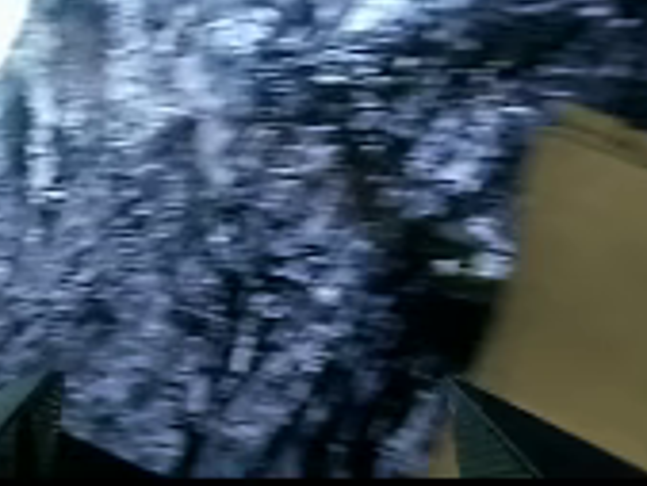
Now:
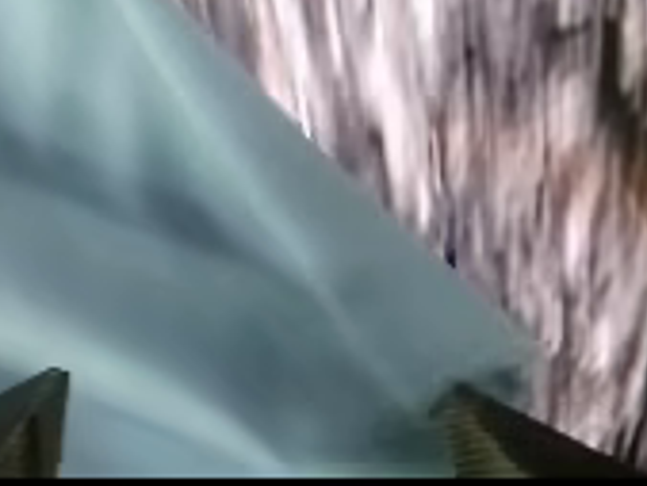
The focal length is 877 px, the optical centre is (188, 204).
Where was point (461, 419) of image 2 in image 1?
on the gripper
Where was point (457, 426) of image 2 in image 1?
on the gripper
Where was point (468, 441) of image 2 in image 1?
on the gripper
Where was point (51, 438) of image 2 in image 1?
on the gripper
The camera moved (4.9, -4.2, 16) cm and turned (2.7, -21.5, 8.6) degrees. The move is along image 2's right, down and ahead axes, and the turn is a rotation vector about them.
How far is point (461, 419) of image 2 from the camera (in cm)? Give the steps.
Same point in image 1: it moves with the camera, so can't triangulate
Depth ~ 15.2 cm
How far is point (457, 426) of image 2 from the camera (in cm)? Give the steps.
Same point in image 1: it moves with the camera, so can't triangulate
Depth ~ 15.5 cm
